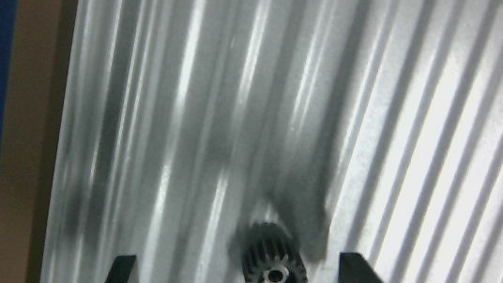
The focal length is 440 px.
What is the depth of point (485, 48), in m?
0.141
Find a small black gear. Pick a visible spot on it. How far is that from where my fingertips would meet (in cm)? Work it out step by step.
Where the fingertips would meet: pixel (236, 273), depth ≈ 16.0 cm
Small black gear: pixel (274, 271), depth ≈ 15.2 cm
Forward = object depth - fingertip depth = 15.2 - 16.0 = -0.8 cm
Right of the fingertips ≈ 1.3 cm
Down from the fingertips ≈ -0.4 cm
Distance = sqrt(forward^2 + right^2 + down^2) = sqrt((-0.8)^2 + 1.3^2 + (-0.4)^2) = 1.6 cm
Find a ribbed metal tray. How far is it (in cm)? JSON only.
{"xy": [287, 55], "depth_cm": 14.2}
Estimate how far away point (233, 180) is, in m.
0.152
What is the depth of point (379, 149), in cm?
14.9
